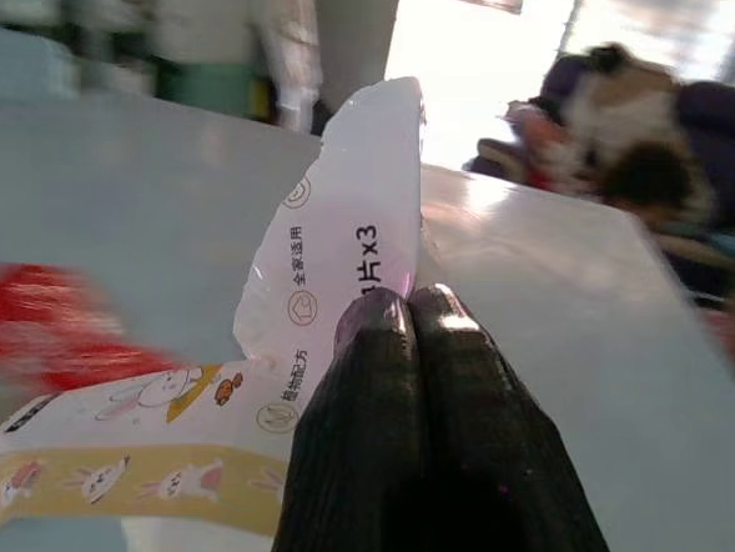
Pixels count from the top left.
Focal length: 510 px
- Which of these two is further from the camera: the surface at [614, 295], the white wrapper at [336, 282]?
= surface at [614, 295]
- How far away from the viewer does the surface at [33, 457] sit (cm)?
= 12.9
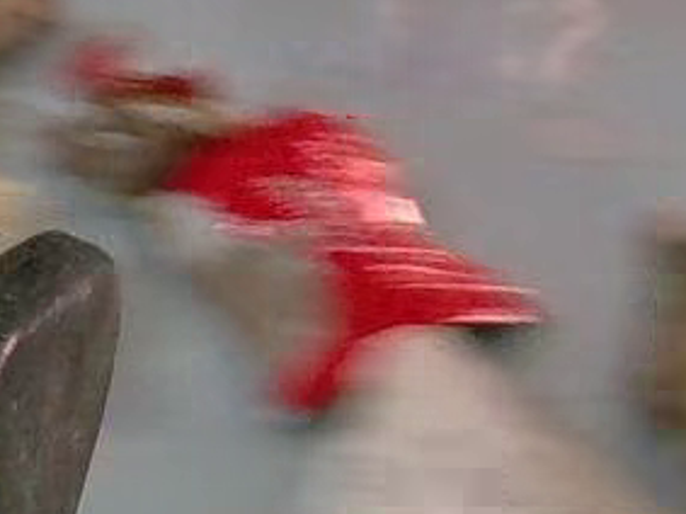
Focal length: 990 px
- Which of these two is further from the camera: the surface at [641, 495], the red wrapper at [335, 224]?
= red wrapper at [335, 224]
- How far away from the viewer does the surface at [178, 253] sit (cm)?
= 33.3
